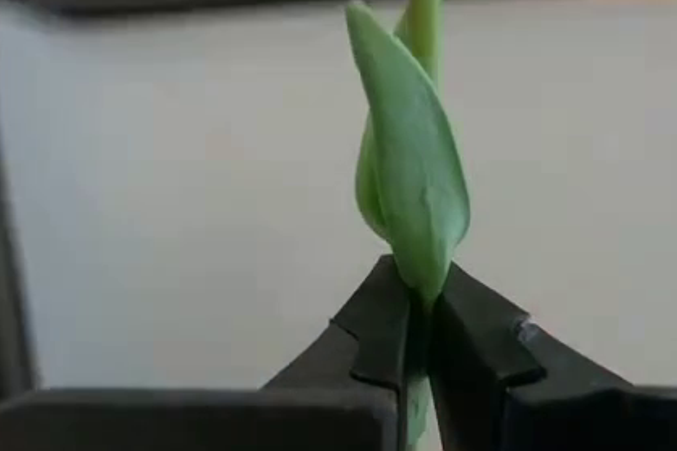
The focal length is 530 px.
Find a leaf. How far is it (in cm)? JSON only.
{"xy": [419, 177], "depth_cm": 8.6}
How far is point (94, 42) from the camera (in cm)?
22.9
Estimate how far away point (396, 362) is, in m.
0.07
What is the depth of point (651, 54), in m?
0.33
